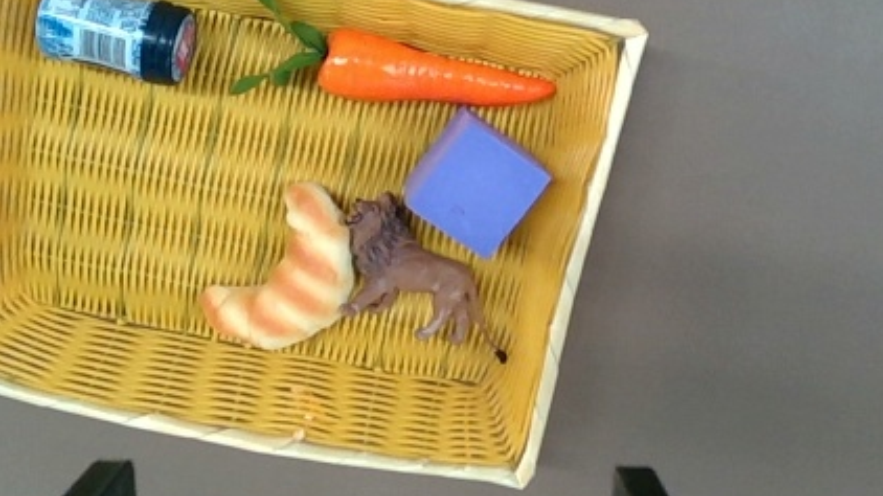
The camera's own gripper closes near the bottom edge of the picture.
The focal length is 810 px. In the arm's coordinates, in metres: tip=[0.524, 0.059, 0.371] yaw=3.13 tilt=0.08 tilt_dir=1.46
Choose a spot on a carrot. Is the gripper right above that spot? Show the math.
Carrot: pixel (363, 65)
Going straight down, the gripper lands at: (416, 186)
Offset right in the image ≈ -0.031 m
Offset up in the image ≈ 0.069 m
Image right, in the arm's axes = (cos(yaw), sin(yaw)) = (cos(3.13), sin(3.13)) = (-1.000, 0.012)
Image up, in the arm's axes = (-sin(yaw), cos(yaw)) = (-0.012, -1.000)
Move = offset right × image right + offset up × image up = -0.031 × (-1.000, 0.012) + 0.069 × (-0.012, -1.000) = (0.030, -0.069) m
Goal = tip + move = (0.524, 0.059) + (0.030, -0.069) = (0.554, -0.010) m
Distance to move = √(0.030² + (-0.069)²) = 0.075 m
Lined up (within 0.02 m)? 0.075 ≥ 0.02, so no
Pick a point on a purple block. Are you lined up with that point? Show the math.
Purple block: pixel (476, 185)
Going straight down, the gripper lands at: (416, 186)
Offset right in the image ≈ 0.034 m
Offset up in the image ≈ 0.001 m
Image right, in the arm's axes = (cos(yaw), sin(yaw)) = (cos(3.13), sin(3.13)) = (-1.000, 0.012)
Image up, in the arm's axes = (-sin(yaw), cos(yaw)) = (-0.012, -1.000)
Move = offset right × image right + offset up × image up = 0.034 × (-1.000, 0.012) + 0.001 × (-0.012, -1.000) = (-0.034, -0.001) m
Goal = tip + move = (0.524, 0.059) + (-0.034, -0.001) = (0.490, 0.058) m
Distance to move = √((-0.034)² + (-0.001)²) = 0.034 m
Lined up (within 0.02 m)? 0.034 ≥ 0.02, so no
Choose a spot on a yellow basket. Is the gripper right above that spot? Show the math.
Yellow basket: pixel (93, 195)
Going straight down, the gripper lands at: (416, 186)
Offset right in the image ≈ -0.214 m
Offset up in the image ≈ -0.014 m
Image right, in the arm's axes = (cos(yaw), sin(yaw)) = (cos(3.13), sin(3.13)) = (-1.000, 0.012)
Image up, in the arm's axes = (-sin(yaw), cos(yaw)) = (-0.012, -1.000)
Move = offset right × image right + offset up × image up = -0.214 × (-1.000, 0.012) + (-0.014) × (-0.012, -1.000) = (0.214, 0.011) m
Goal = tip + move = (0.524, 0.059) + (0.214, 0.011) = (0.738, 0.070) m
Distance to move = √(0.214² + 0.011²) = 0.214 m
Lined up (within 0.02 m)? 0.214 ≥ 0.02, so no
